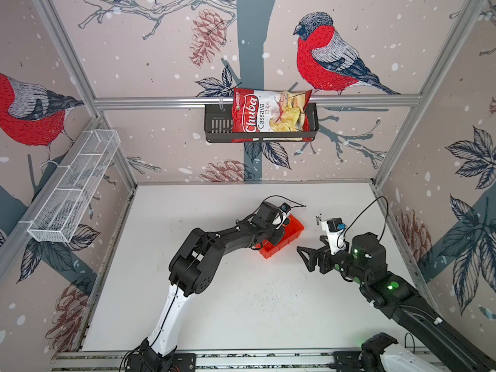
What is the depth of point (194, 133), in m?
1.088
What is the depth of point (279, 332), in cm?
83.3
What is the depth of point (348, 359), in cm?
75.5
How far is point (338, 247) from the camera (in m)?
0.657
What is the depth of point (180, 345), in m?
0.800
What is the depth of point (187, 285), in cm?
57.9
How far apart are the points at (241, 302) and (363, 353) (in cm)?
38.5
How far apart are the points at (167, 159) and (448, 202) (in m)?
1.081
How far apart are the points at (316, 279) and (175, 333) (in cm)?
51.8
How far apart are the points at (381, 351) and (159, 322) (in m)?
0.554
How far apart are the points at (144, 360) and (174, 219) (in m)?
0.555
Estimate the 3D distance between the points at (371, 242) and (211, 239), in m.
0.368
